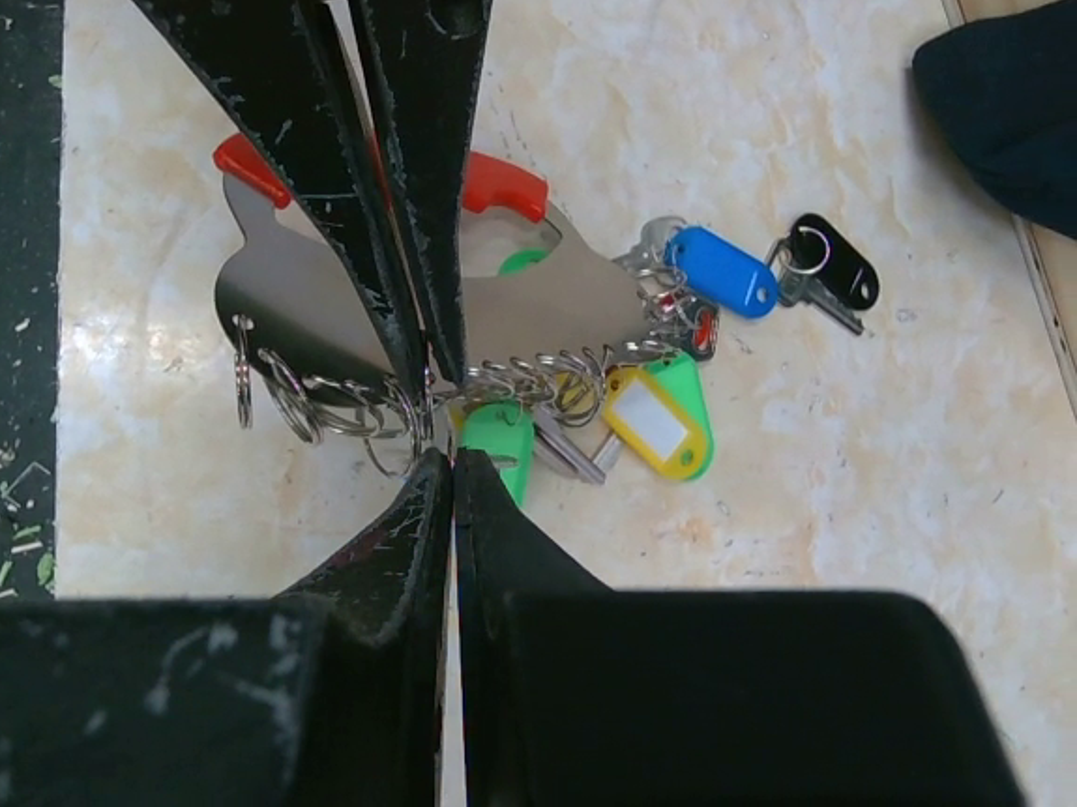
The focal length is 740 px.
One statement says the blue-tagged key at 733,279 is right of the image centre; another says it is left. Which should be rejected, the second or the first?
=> the second
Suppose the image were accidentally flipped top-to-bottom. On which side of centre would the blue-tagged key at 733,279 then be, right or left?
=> right
